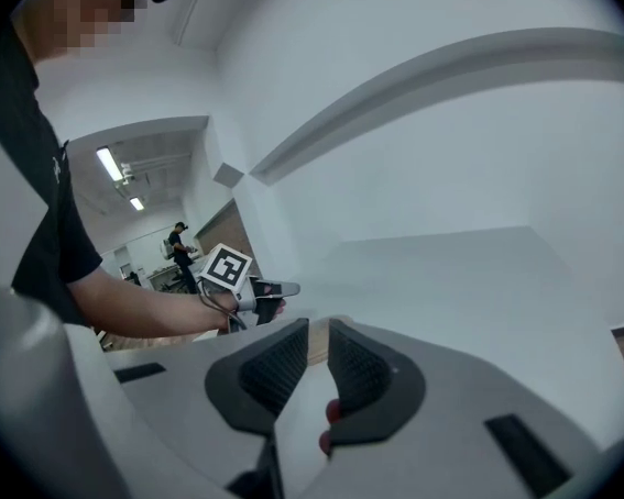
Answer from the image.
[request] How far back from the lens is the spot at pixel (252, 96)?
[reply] approx. 88.3 cm
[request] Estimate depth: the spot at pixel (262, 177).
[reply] approx. 133.0 cm
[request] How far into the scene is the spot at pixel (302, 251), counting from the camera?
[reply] approx. 141.2 cm
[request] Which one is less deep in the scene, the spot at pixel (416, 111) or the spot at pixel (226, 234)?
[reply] the spot at pixel (416, 111)
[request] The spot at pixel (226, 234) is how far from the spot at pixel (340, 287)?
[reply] approx. 262.1 cm
